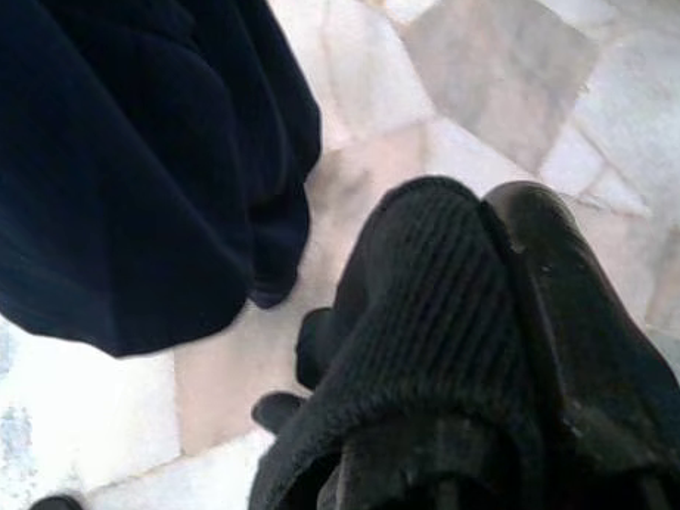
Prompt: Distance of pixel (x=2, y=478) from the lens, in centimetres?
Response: It's about 67.1 centimetres away.

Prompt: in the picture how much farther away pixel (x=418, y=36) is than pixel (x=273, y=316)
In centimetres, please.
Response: 13.9 centimetres farther.

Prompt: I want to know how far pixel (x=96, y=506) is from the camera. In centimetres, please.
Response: Roughly 65.8 centimetres from the viewpoint.

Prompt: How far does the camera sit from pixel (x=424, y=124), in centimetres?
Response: The depth is 81.3 centimetres.

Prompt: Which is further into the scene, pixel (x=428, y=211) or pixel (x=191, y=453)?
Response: The more distant is pixel (x=191, y=453).

